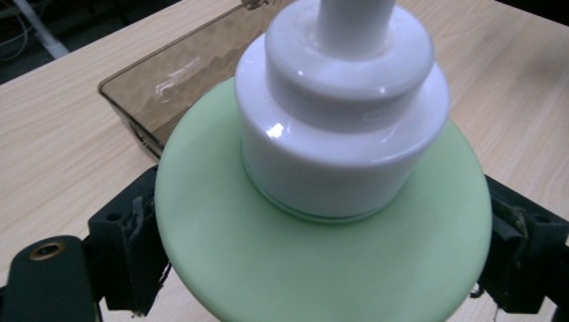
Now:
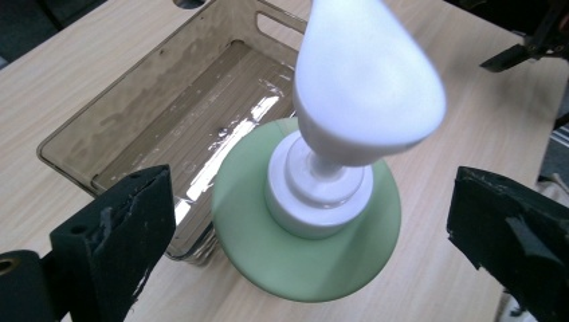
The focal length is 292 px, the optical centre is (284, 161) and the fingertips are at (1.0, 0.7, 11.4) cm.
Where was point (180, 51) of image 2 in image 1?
[244, 25]
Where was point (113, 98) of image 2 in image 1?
[175, 56]
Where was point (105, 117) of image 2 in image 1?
[165, 72]
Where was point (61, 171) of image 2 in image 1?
[113, 103]
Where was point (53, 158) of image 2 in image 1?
[110, 94]
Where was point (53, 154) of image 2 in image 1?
[111, 90]
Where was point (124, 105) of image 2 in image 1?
[183, 66]
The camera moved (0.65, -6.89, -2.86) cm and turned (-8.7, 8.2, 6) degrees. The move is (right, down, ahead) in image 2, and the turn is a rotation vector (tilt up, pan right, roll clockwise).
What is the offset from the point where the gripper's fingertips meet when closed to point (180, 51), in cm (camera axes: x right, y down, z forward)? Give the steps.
Match in image 1: (244, 25)
Lens distortion: small
Without the rotation = (244, 25) rotated by (8.7, -8.2, -6) degrees = (176, -32)
Disparity in y = -32 - 51 = -83 px
Pixels from centre = -32 - 161 = -193 px
Depth = (focal length * move down - pixels from centre * move ahead) / disparity = (292 * (-6.89) - (-193) * (-2.86)) / (-83) = (-2011.88 - 551.98) / (-83) = -2563.86 / (-83) = 30.9 cm
Right of the camera = (x - centre x) * depth / focal length = (180 - 284) * 30.9 / 292 = -11.0 cm
Down from the camera = (y - centre y) * depth / focal length = (51 - 161) * 30.9 / 292 = -11.6 cm
Offset = (right, down, depth) - fingertips = (-11.0, -11.6, 30.9) - (1.0, 0.7, 11.4) = (-12.0, -12.3, 19.5) cm
Between the fingers? no
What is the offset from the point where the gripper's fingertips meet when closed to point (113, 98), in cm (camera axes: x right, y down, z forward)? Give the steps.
Match in image 1: (175, 56)
Lens distortion: small
Without the rotation = (175, 56) rotated by (8.7, -8.2, -6) degrees = (100, 9)
Disparity in y = 9 - 98 = -89 px
Pixels from centre = 9 - 161 = -152 px
Depth = (focal length * move down - pixels from centre * move ahead) / disparity = (292 * (-6.89) - (-152) * (-2.86)) / (-89) = (-2011.88 - 434.72) / (-89) = -2446.6 / (-89) = 27.5 cm
Right of the camera: about -16.3 cm
Down from the camera: about -5.9 cm
Offset = (right, down, depth) - fingertips = (-16.3, -5.9, 27.5) - (1.0, 0.7, 11.4) = (-17.3, -6.6, 16.1) cm
Between the fingers? no
